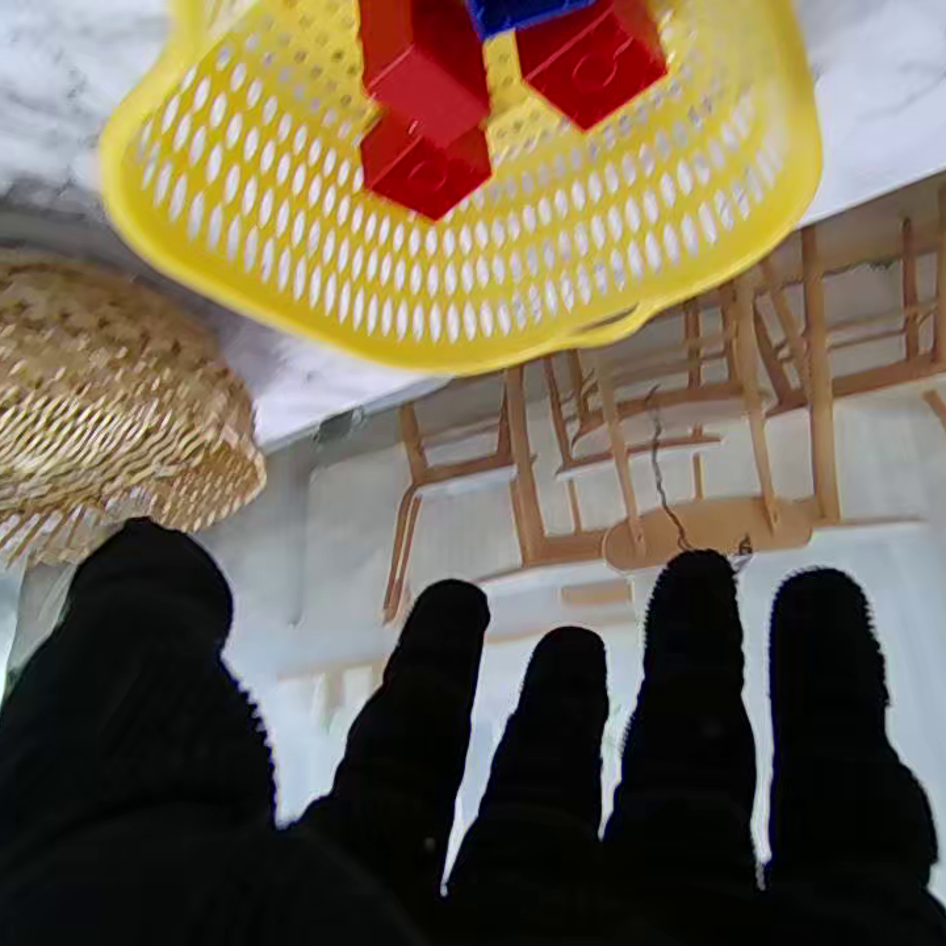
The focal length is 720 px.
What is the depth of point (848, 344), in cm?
64.7
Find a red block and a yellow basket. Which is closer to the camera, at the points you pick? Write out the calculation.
Red block: at (591, 54), depth ≈ 20.0 cm
Yellow basket: at (620, 214), depth ≈ 25.6 cm
Depths: 20.0 < 25.6
Closer: red block
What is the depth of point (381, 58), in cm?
18.2
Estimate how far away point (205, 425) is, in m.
0.313
